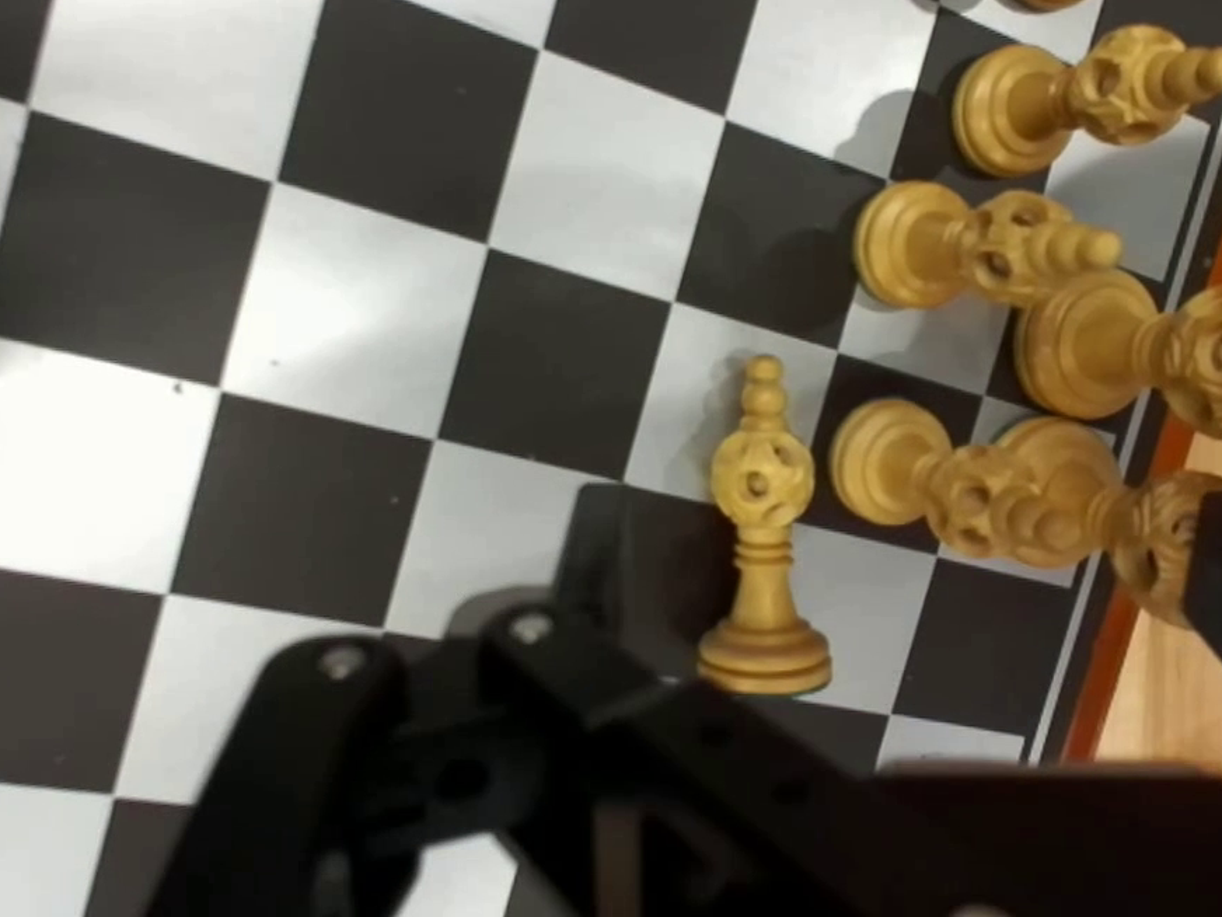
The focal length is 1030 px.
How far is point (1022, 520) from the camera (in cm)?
17.8
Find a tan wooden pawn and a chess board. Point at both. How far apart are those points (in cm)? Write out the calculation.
Tan wooden pawn: at (764, 652), depth ≈ 20.6 cm
Chess board: at (435, 168), depth ≈ 19.7 cm
Offset in the image plane ≈ 11.4 cm
Depth offset = 20.6 - 19.7 = 0.9 cm
Straight-line distance = sqrt(offset in the image plane^2 + depth offset^2) = sqrt(11.4^2 + 0.9^2) = 11.4 cm
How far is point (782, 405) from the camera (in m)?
0.214
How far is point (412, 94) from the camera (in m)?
0.193
